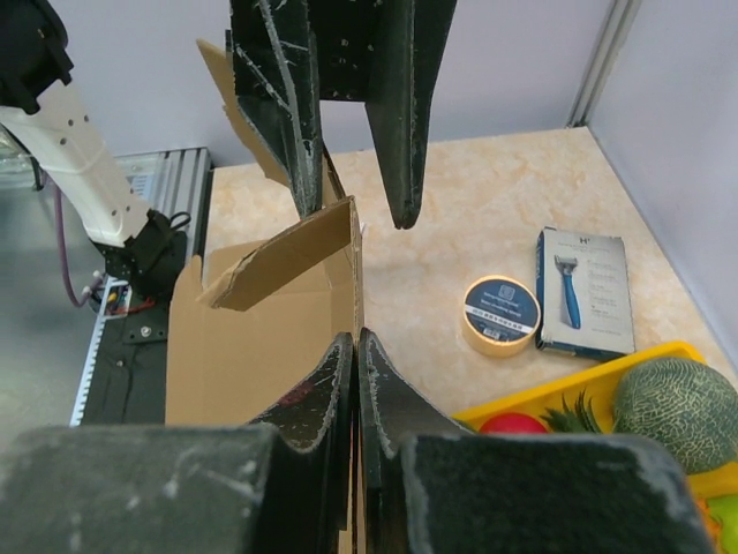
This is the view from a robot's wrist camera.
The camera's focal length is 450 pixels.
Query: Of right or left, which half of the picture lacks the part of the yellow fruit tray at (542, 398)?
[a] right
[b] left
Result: b
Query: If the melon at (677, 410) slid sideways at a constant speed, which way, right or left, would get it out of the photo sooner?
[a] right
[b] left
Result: a
